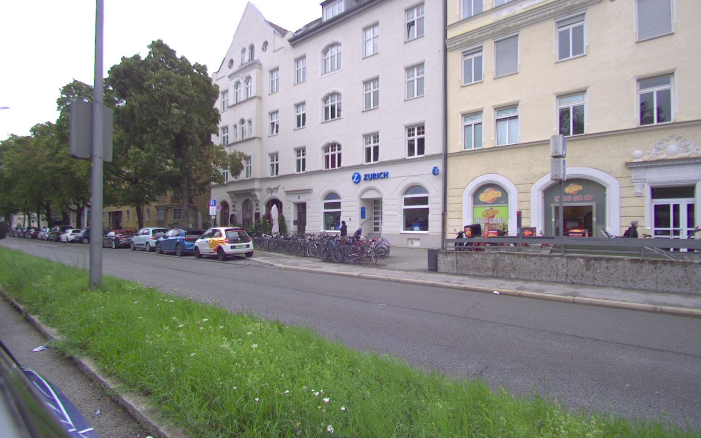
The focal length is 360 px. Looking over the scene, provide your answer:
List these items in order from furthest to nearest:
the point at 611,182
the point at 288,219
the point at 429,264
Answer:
the point at 288,219 > the point at 611,182 > the point at 429,264

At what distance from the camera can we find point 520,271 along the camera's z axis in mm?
9967

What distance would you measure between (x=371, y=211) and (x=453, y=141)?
7.69 meters

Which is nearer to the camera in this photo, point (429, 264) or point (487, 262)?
point (487, 262)

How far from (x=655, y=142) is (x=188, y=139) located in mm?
25846

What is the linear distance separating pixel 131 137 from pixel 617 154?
2901cm

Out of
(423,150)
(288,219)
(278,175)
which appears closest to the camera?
(423,150)

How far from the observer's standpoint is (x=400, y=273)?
11.9m

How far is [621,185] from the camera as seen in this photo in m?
15.2

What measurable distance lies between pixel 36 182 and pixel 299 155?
116 ft

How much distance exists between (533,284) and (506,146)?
35.0 feet

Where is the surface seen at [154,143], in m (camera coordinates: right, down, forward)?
(-12.81, -4.83, 24.47)

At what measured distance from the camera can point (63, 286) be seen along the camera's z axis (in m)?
6.33

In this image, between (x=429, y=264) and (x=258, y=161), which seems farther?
(x=258, y=161)

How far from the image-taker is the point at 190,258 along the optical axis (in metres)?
19.8

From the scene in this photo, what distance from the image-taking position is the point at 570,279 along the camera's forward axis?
9.20 metres

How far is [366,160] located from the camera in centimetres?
2480

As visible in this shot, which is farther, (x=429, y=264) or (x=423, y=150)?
(x=423, y=150)

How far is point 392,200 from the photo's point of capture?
22.7 metres

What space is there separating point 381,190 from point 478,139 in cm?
656

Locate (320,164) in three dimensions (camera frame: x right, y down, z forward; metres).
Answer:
(-1.81, -3.84, 27.03)

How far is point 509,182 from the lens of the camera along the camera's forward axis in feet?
59.5

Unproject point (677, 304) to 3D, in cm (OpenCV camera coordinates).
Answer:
(645, 163, 707)
